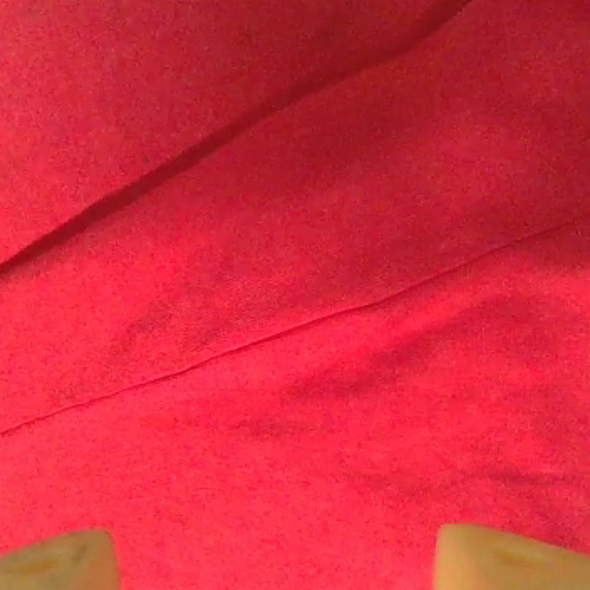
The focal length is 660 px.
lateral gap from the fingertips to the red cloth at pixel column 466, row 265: Right 4 cm.
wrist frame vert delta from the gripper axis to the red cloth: Up 2 cm.
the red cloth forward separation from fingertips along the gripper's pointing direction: 6 cm.
